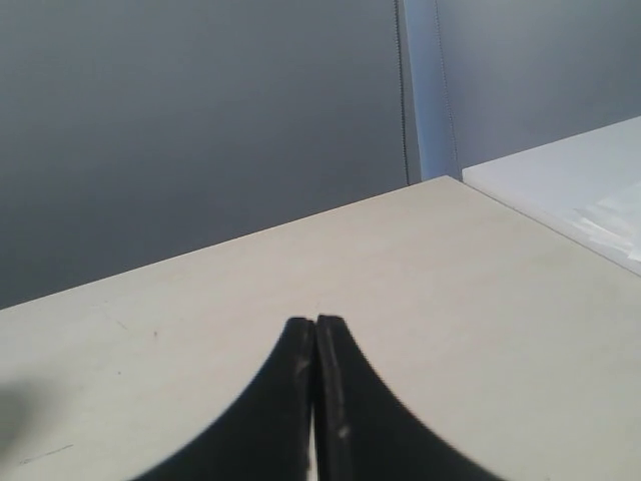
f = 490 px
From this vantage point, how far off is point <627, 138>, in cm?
approx. 67 cm

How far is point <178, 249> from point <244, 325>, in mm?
approx. 495 mm

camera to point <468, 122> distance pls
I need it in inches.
approx. 37 in

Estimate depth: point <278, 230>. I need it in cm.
approx. 66 cm

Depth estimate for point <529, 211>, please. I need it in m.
approx. 0.58 m

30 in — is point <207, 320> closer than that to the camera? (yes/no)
yes

